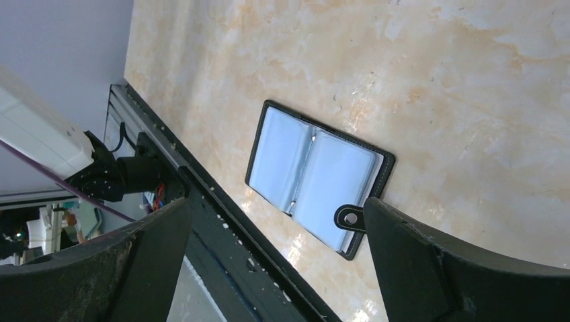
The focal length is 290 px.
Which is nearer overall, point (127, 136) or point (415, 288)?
point (415, 288)

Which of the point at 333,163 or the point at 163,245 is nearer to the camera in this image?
the point at 163,245

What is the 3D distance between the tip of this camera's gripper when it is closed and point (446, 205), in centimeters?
13.3

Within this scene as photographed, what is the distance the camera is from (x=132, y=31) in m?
0.58

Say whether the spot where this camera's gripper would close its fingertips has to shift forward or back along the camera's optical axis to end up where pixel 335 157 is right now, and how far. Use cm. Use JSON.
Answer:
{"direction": "forward", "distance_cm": 11.0}

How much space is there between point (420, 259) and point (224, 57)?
34.9 cm

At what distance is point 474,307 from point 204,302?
440 mm

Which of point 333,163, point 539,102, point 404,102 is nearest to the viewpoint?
point 539,102

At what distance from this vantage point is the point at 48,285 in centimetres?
5.7

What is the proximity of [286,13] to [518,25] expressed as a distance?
0.655 ft

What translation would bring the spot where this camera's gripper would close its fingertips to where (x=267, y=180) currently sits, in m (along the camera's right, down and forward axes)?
(-0.015, -0.001, 0.171)

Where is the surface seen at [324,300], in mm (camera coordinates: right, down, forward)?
(39, 136, 286)

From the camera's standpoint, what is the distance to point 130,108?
23.66 inches

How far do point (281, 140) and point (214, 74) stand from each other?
0.16 metres

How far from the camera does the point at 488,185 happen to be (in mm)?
188

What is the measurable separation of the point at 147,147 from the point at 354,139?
419 mm

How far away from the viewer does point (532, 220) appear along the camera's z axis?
0.571ft

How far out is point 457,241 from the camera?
3.53 inches

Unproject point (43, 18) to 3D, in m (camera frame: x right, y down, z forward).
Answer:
(-0.451, -0.270, 0.536)

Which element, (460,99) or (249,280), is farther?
(249,280)

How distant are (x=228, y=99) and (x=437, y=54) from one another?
246 millimetres

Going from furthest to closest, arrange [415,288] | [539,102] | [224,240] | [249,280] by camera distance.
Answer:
[224,240], [249,280], [539,102], [415,288]

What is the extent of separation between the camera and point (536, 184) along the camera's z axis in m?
0.17

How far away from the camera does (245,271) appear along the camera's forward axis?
36.9cm

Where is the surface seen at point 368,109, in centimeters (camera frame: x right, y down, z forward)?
(7.0, -4.5, 24.2)

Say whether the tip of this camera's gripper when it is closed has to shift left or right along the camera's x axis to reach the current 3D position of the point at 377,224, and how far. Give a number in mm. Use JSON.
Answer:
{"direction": "right", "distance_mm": 45}

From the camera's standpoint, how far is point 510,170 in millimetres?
180
